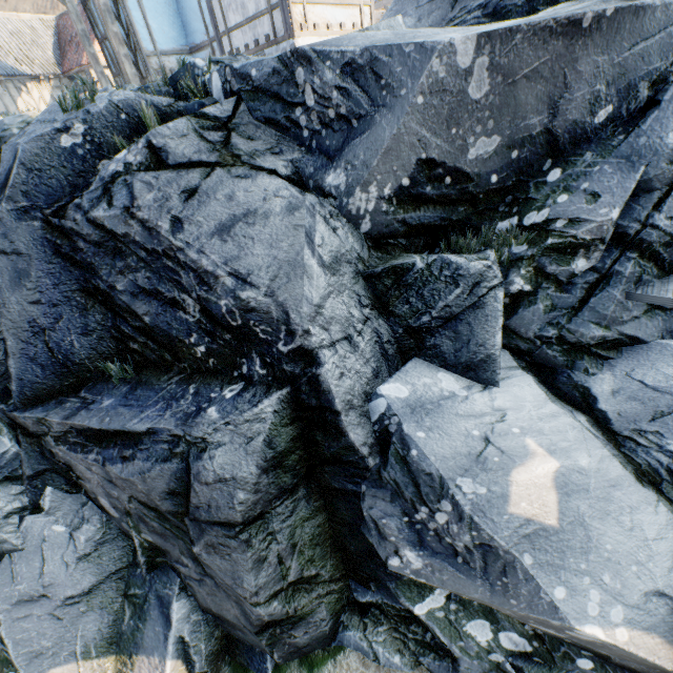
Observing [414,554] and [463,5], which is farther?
[463,5]

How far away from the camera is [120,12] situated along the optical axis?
9430 mm

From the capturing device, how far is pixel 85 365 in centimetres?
509

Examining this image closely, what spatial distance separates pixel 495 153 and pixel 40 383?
7116mm

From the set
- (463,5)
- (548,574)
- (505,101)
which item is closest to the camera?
(548,574)

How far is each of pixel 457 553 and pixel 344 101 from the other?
5.29m

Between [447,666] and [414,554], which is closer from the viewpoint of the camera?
[414,554]

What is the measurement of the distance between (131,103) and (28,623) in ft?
25.2

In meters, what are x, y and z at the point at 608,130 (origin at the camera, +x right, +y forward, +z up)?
(3.32, 4.11, 2.51)

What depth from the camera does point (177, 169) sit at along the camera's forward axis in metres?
4.04

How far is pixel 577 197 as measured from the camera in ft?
13.5

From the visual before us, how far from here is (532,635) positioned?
481 centimetres

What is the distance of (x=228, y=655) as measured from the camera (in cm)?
555

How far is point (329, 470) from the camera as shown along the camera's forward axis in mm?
4469

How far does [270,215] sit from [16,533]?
20.5ft

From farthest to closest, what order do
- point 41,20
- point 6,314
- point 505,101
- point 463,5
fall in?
1. point 41,20
2. point 463,5
3. point 6,314
4. point 505,101

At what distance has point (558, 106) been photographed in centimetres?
389

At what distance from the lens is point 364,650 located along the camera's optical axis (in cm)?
546

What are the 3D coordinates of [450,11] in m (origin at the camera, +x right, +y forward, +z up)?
(1.79, 5.27, 5.10)

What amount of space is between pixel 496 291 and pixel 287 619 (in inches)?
222

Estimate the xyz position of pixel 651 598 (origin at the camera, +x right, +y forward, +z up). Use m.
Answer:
(3.36, 3.59, -2.80)

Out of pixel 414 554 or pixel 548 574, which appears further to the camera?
pixel 414 554

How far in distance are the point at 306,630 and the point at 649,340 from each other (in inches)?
269
